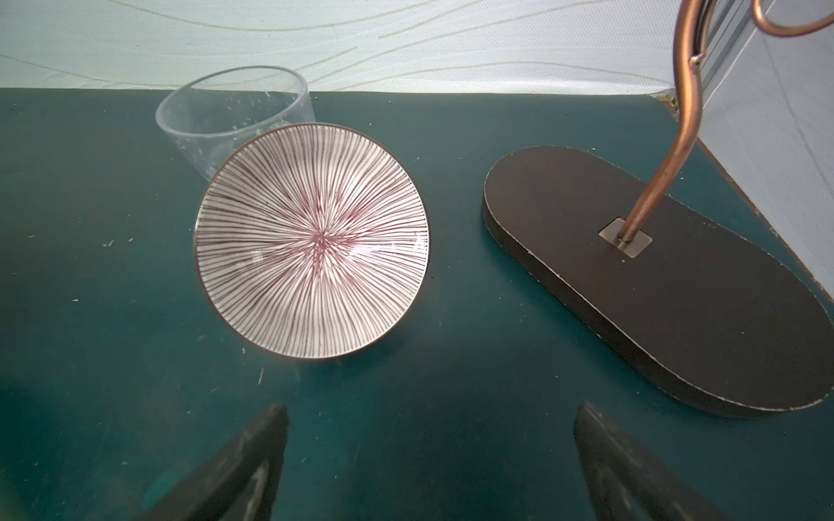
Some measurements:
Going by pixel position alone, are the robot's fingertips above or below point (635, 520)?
Above.
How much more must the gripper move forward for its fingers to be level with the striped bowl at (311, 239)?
Around 0.088 metres.
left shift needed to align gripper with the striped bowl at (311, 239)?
Yes.
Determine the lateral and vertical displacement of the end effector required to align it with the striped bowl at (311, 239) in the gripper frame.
0.067 metres to the left, 0.021 metres up.
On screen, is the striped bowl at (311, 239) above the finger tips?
Yes.
